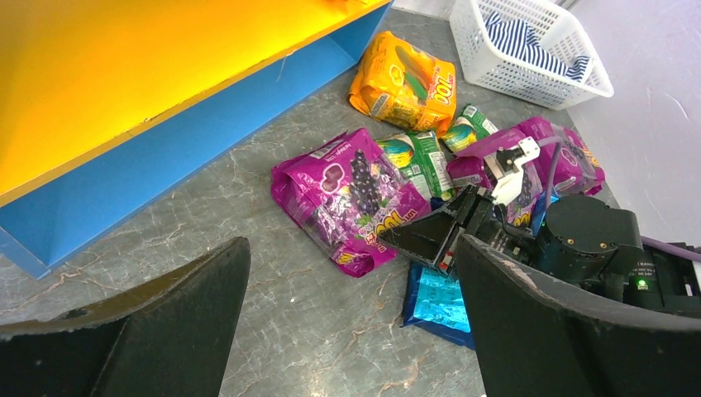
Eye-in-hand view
<question>Which direction, right or left, gets the orange bag at (402, 87) over to the yellow board at (110, 62)?</question>
<answer>Left</answer>
<question>Toward the purple candy bag at (344, 193), does the orange bag at (402, 87) need to move up or down in the image?</question>
<answer>Down</answer>
<question>Is the yellow board at (110, 62) at a larger or smaller distance from the camera than the orange bag at (402, 87)? Say farther or closer.</question>
<answer>Closer</answer>
<question>What horizontal direction, left or right, takes the purple candy bag at (344, 193) to the yellow board at (110, 62) in this picture?</question>
<answer>Left</answer>
<question>Can you confirm whether the orange bag at (402, 87) is wider than 11 centimeters?</question>
<answer>Yes</answer>
